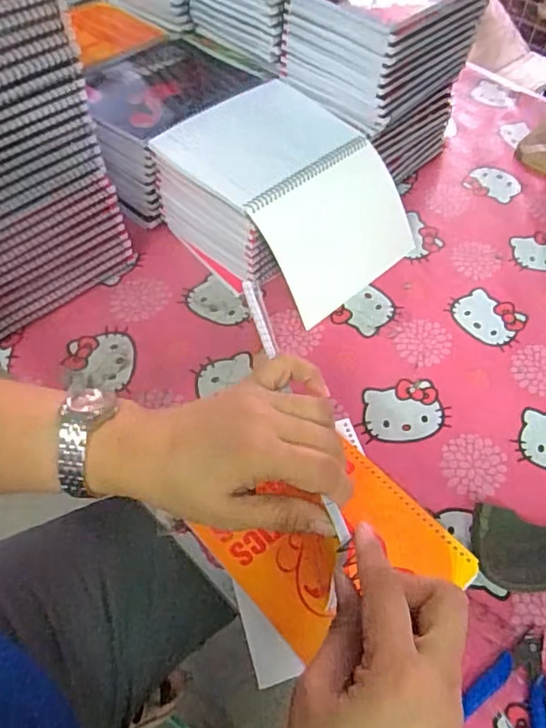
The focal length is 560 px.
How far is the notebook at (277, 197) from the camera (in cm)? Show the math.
Edge pixels: (204, 110), (350, 299)
Physical size ≈ 27.0 cm
Apparent size = sqrt((350 - 204)^2 + (299 - 110)^2) = 239 px
Depth = focal length * physical size / apparent size = 560 * 27.0 / 239 = 63.3 cm
